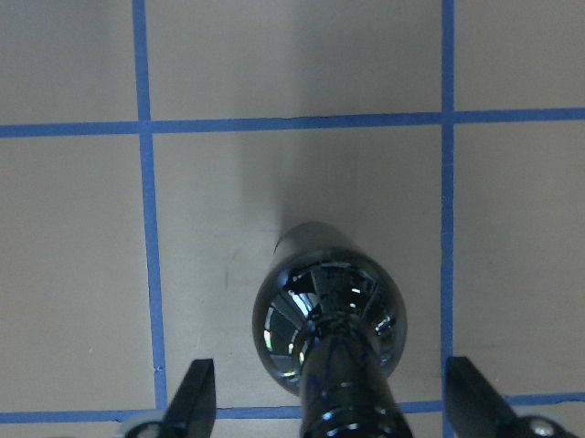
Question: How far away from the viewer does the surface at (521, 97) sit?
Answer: 33.5 centimeters.

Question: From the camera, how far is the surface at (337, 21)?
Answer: 32.7 centimeters.

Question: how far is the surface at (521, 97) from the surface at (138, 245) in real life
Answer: 32.8 centimeters.

